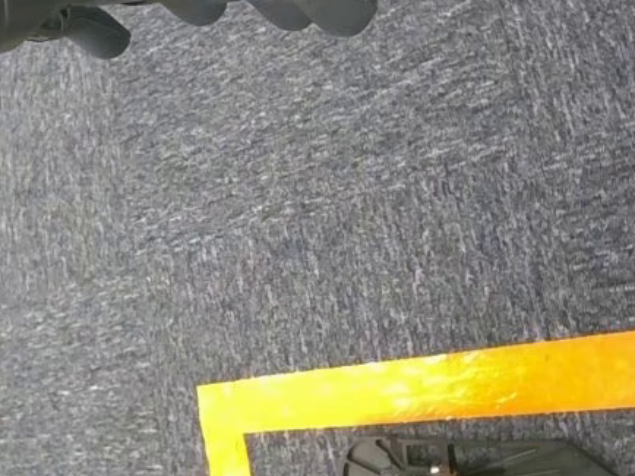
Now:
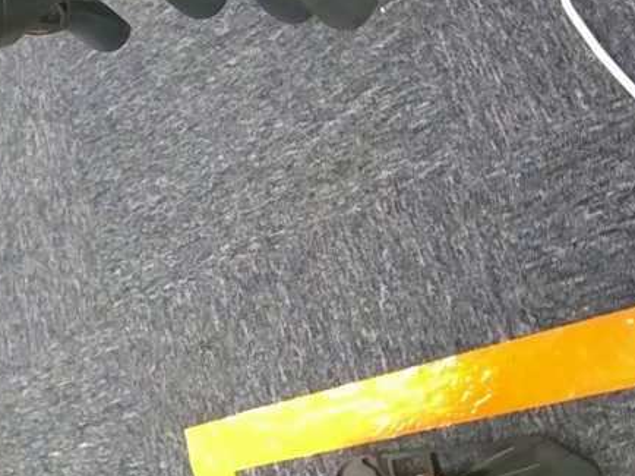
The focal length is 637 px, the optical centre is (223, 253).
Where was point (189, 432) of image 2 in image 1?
[201, 389]
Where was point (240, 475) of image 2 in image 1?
[249, 438]
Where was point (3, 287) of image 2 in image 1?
[25, 221]
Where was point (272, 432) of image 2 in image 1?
[286, 401]
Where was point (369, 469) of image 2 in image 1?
[382, 451]
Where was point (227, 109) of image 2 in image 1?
[275, 63]
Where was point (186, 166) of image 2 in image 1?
[225, 119]
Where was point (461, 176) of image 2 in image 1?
[517, 164]
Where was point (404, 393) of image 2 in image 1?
[426, 379]
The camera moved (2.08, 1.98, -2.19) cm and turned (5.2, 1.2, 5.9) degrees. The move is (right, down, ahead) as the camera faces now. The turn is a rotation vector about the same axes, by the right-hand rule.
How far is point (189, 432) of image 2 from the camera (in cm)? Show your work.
Same point in image 1: (201, 389)
Lens distortion: small
Without the rotation = (201, 389) rotated by (-5.2, -1.2, -5.9) degrees = (204, 453)
Shift in y = 453 − 432 = 21 px
Pixels from centre = 453 − 253 = 200 px
Depth = (focal length × move down − pixels from centre × move ahead) ÷ shift = (637 × 1.98 − 200 × (-2.19)) ÷ 21 = (1261.26 − (-438)) ÷ 21 = 1699.26 ÷ 21 = 80.9 cm
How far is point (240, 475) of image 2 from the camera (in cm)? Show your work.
Same point in image 1: (249, 438)
Lens distortion: small
Without the rotation = (249, 438) rotated by (-5.2, -1.2, -5.9) degrees = (259, 499)
Shift in y = 499 − 475 = 24 px
Pixels from centre = 499 − 253 = 246 px
Depth = (focal length × move down − pixels from centre × move ahead) ÷ shift = (637 × 1.98 − 246 × (-2.19)) ÷ 24 = (1261.26 − (-538.74)) ÷ 24 = 1800 ÷ 24 = 75.0 cm
